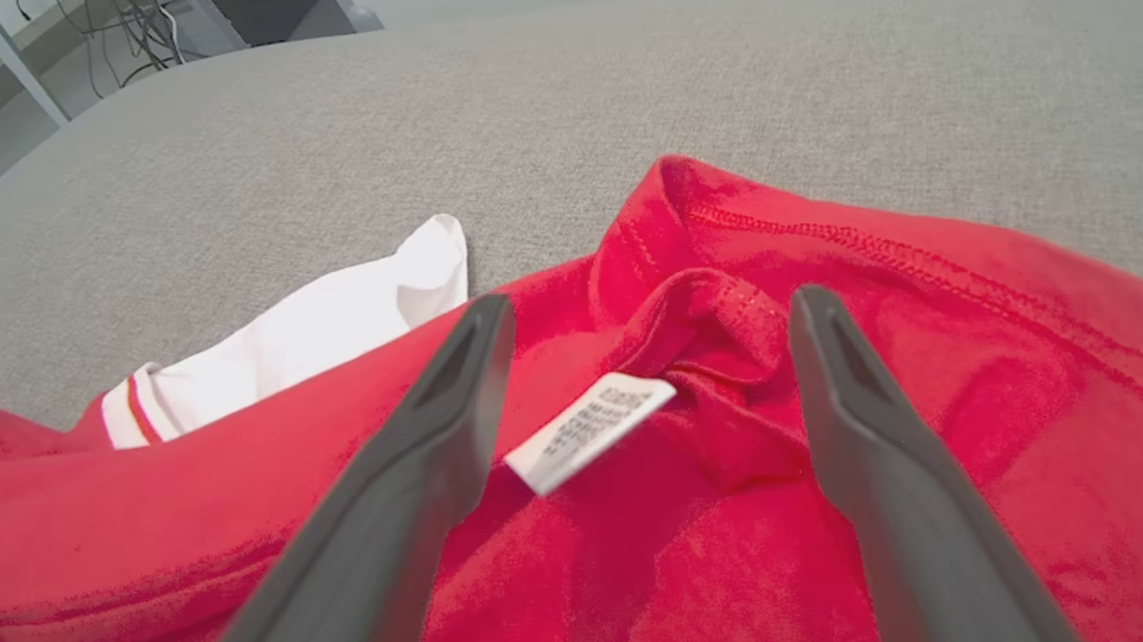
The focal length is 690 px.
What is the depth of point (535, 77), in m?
0.322
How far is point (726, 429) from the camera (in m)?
0.148
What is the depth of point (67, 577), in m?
0.137
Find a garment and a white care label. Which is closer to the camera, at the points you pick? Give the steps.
Garment: at (373, 300), depth ~ 22.3 cm
White care label: at (621, 398), depth ~ 13.4 cm
Depths: 13.4 < 22.3
Closer to the camera: white care label
